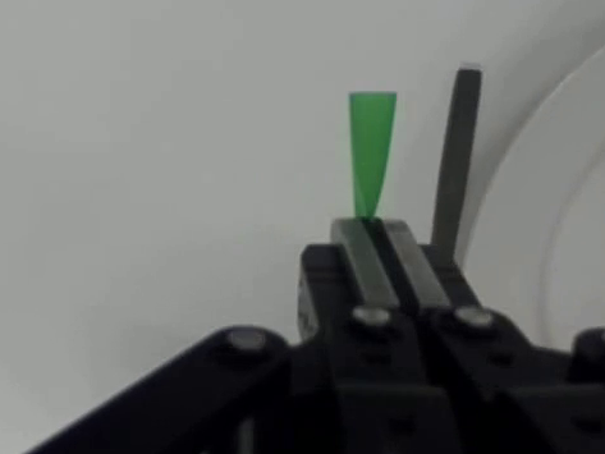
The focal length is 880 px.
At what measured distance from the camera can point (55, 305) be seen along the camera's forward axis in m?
0.356

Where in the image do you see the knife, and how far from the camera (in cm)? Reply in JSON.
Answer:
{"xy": [458, 154], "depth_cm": 38.4}

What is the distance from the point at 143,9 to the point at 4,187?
91mm

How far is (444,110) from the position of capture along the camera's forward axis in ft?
1.244

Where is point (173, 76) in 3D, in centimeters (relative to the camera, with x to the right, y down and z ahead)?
(-5.3, -6.1, 34.9)

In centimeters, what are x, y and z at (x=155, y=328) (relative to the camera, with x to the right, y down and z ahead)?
(-6.3, 4.3, 36.8)

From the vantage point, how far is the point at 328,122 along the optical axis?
0.368 meters

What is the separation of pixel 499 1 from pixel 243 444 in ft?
0.994

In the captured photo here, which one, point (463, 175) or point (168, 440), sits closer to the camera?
point (168, 440)

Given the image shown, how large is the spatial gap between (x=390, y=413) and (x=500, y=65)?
304 mm

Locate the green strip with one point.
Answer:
[371, 142]

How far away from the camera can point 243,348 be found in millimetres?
118

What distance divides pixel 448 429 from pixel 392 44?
288mm

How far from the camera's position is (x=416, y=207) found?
15.15 inches

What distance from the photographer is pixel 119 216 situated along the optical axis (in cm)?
35.5

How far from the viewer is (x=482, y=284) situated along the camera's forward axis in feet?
1.221

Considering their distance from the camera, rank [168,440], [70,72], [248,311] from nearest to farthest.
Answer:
1. [168,440]
2. [70,72]
3. [248,311]

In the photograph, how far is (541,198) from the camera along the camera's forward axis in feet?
1.239
